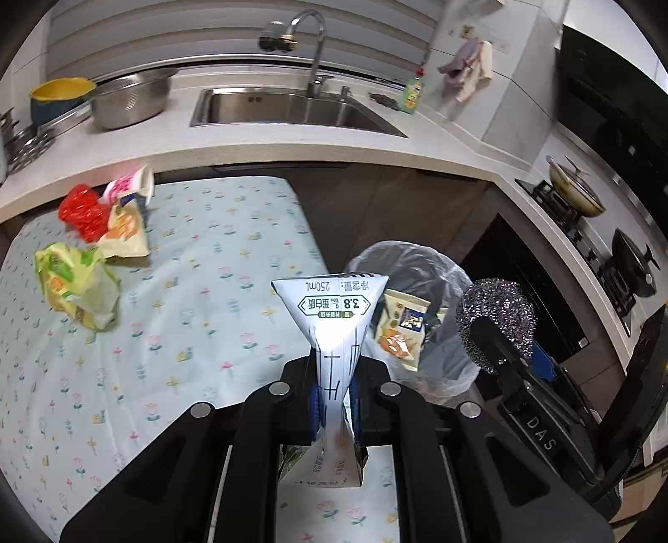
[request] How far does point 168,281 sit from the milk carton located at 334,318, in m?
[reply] 0.276m
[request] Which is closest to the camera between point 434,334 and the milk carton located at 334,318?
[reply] the milk carton located at 334,318
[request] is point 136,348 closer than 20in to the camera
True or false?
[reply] true
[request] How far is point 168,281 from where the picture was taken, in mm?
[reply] 278mm
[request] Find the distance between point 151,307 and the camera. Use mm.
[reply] 251mm
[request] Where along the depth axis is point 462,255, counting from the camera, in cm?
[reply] 100.9cm
